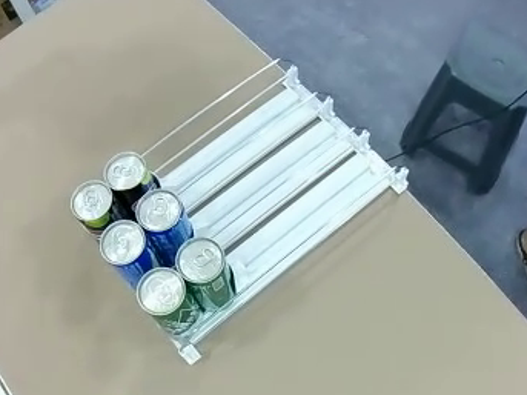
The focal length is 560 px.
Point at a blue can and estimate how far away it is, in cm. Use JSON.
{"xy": [162, 217], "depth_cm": 59.7}
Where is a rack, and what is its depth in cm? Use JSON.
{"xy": [289, 172], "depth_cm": 76.1}
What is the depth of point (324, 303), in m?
0.70
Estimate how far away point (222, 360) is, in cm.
68.6
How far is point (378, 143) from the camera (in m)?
1.77
